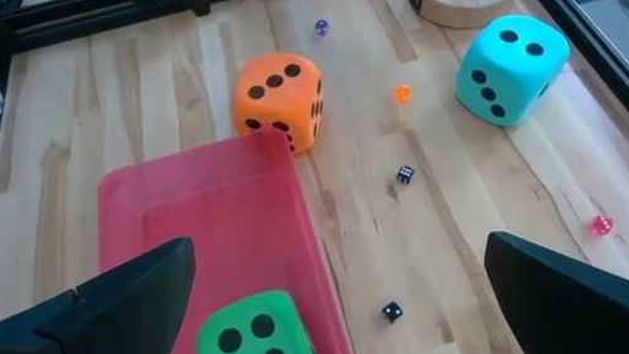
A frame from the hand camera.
Query: Scanning the photo from left to right, which object comes up first: the orange die @ x=279, y=93 or the teal die @ x=519, y=52?
Result: The orange die.
Query: To line the teal die @ x=519, y=52 up horizontally with the orange die @ x=279, y=93 in the image, which way should it not slide, left or right?
Result: Right.
